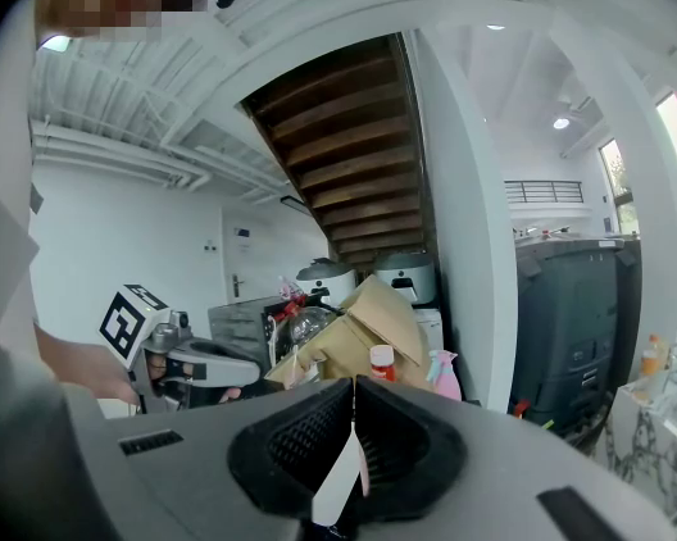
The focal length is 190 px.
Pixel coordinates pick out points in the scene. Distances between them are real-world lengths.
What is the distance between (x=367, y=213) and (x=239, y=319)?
1706 mm

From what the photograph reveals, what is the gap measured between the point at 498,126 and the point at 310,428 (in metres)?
5.414

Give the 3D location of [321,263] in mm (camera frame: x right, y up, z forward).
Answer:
(-151, 61, 1675)

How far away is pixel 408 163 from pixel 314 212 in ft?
3.751

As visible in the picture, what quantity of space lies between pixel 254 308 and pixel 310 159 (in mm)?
1475

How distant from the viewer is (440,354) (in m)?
0.396

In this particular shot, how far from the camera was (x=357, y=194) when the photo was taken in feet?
6.333

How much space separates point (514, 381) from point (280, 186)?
322.4 centimetres

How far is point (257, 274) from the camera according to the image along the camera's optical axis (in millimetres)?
2954

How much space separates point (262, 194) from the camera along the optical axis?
2.795 metres

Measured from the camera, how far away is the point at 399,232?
7.875ft

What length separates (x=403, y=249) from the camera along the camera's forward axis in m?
2.433

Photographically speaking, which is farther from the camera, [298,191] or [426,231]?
[426,231]

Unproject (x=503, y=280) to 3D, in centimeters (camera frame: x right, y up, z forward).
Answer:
(58.7, -3.0, 54.9)

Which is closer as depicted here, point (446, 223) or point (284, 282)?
point (284, 282)

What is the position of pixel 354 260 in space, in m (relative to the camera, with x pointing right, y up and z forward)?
(0.228, 0.139, 2.754)

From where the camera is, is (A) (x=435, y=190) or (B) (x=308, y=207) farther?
(B) (x=308, y=207)

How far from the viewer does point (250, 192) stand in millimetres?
2666

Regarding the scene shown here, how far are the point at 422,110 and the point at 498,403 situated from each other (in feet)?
7.223

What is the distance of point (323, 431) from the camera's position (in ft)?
0.238

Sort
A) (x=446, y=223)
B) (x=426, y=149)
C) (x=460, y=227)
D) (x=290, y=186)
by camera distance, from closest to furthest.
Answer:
(x=460, y=227) < (x=446, y=223) < (x=426, y=149) < (x=290, y=186)

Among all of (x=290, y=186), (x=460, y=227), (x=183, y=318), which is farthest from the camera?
(x=290, y=186)

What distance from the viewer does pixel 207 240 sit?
2.251 metres
